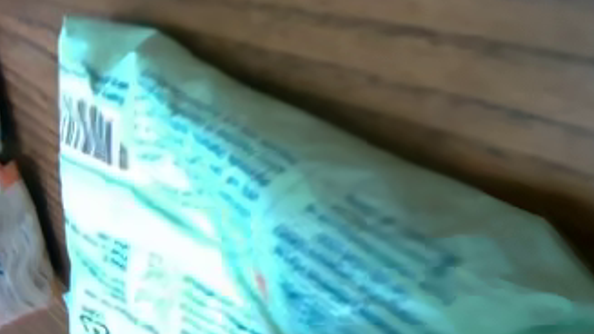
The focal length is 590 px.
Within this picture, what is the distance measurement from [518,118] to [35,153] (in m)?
0.159

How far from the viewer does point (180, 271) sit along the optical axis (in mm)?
116

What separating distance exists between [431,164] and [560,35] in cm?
2.8

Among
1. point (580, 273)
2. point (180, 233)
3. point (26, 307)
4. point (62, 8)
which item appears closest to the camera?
point (580, 273)

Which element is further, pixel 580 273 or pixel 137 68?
pixel 137 68

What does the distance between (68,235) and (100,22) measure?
0.171 ft

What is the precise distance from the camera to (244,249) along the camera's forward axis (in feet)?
0.300

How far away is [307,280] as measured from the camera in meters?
0.080

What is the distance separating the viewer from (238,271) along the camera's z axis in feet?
0.316

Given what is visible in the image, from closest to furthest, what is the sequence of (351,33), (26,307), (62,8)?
(351,33) < (62,8) < (26,307)

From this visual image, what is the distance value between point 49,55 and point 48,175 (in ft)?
0.137

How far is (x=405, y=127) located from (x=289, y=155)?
1.8 centimetres

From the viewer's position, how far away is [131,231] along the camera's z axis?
12.6 centimetres

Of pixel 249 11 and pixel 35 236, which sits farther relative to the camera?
pixel 35 236

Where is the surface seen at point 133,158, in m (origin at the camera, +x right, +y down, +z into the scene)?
(-0.031, -0.001, 0.118)

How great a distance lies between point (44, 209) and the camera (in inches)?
7.85

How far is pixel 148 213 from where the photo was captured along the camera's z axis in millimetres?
120

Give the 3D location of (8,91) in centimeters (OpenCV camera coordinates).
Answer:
(-8.8, -2.3, 19.2)

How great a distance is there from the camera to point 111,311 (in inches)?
5.54

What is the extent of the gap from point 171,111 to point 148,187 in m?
0.019

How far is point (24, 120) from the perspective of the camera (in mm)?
190

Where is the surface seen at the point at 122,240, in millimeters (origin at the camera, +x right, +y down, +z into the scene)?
(-36, 16, 129)

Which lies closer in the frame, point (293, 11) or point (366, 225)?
point (366, 225)
